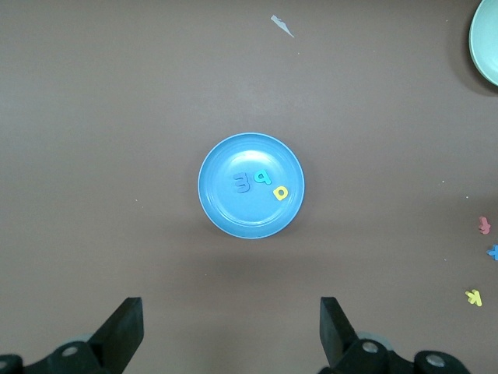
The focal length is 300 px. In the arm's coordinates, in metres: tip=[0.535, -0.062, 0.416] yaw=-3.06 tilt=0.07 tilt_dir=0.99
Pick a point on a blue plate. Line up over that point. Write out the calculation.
Blue plate: at (251, 178)
Where the gripper would land: (255, 191)
Gap right in the picture ≈ -0.008 m
Gap up in the picture ≈ 0.025 m
Picture right, in the arm's axes = (cos(yaw), sin(yaw)) = (cos(-3.06), sin(-3.06)) = (-0.997, -0.082)
Picture up, in the arm's axes = (-sin(yaw), cos(yaw)) = (0.082, -0.997)
Move = gap right × picture right + gap up × picture up = -0.008 × (-0.997, -0.082) + 0.025 × (0.082, -0.997) = (0.010, -0.024) m
Target = tip + move = (0.535, -0.062) + (0.010, -0.024) = (0.545, -0.086) m
Length of the move = √(0.010² + (-0.024)²) = 0.026 m
Already lined up (within 0.02 m)? 0.026 ≥ 0.02, so no
